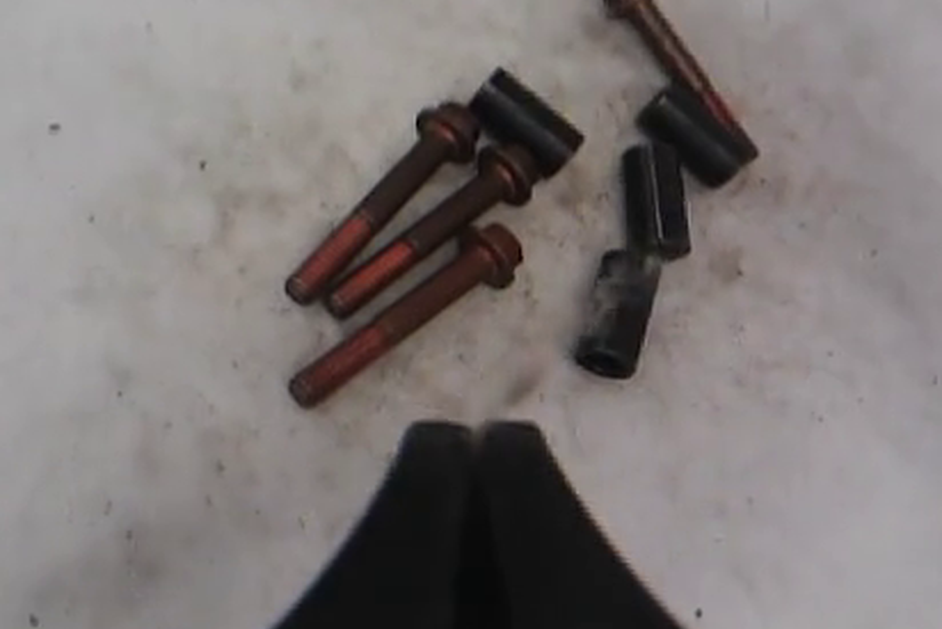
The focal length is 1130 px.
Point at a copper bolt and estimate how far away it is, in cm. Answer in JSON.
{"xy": [490, 255], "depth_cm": 30.8}
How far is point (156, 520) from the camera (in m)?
0.26
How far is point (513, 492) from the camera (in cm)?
9.8
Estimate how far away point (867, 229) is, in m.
0.38
